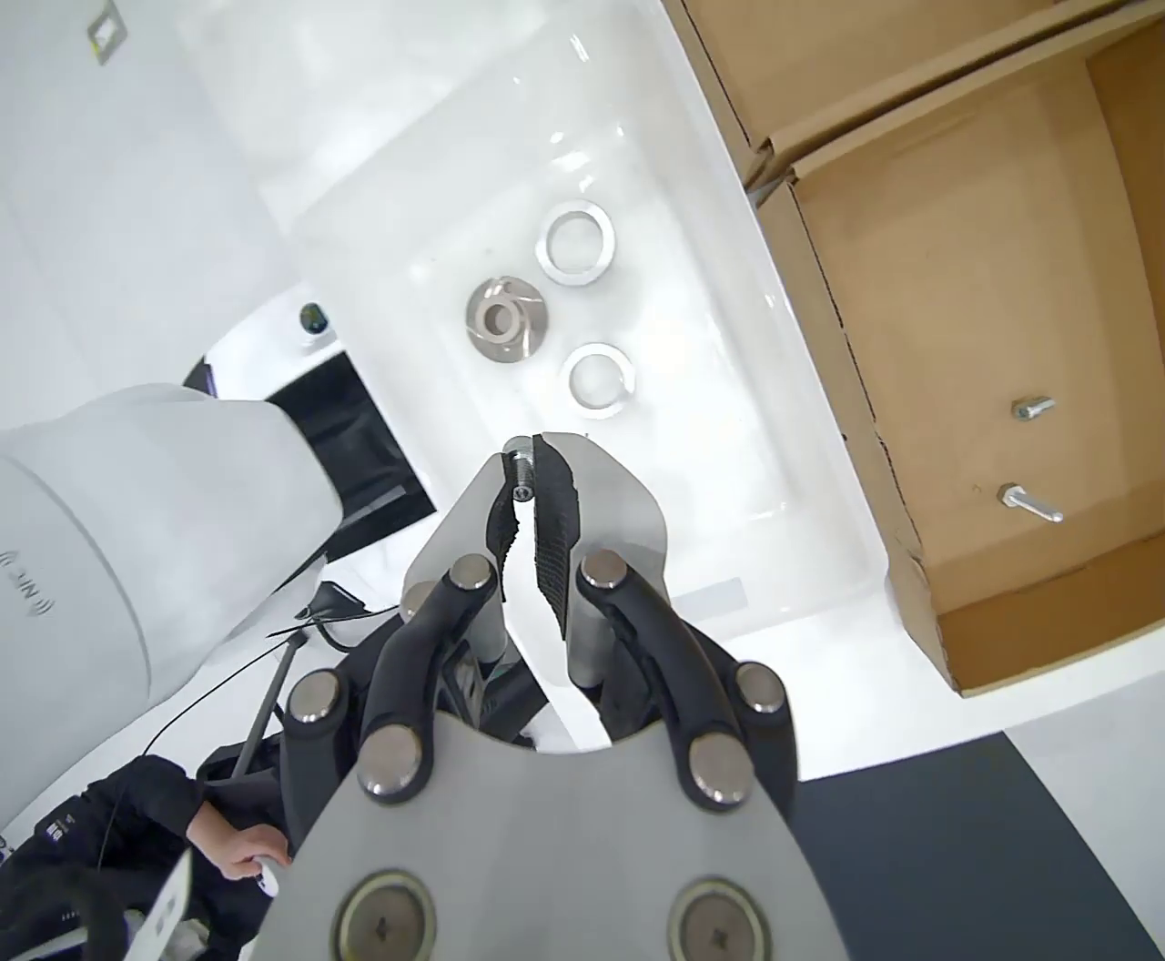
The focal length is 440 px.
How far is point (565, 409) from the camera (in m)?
0.31
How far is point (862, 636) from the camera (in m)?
0.32
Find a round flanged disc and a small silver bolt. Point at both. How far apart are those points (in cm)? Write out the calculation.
Round flanged disc: at (508, 321), depth ~ 28.1 cm
Small silver bolt: at (518, 473), depth ~ 12.7 cm
Gap in the image plane ~ 9.7 cm
Depth gap = 28.1 - 12.7 = 15.4 cm
Distance = sqrt(gap in the image plane**2 + depth gap**2) = sqrt(9.7**2 + 15.4**2) = 18.2 cm
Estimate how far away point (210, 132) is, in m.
0.94
